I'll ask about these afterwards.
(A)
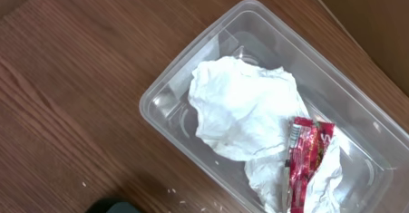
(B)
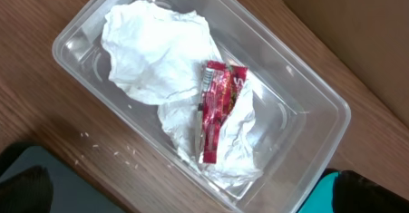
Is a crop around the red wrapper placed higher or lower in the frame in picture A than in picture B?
lower
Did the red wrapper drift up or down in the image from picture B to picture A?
down
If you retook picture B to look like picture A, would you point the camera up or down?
up
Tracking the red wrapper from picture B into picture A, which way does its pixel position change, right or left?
right
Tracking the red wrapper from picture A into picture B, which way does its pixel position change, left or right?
left
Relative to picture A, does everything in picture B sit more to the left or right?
left
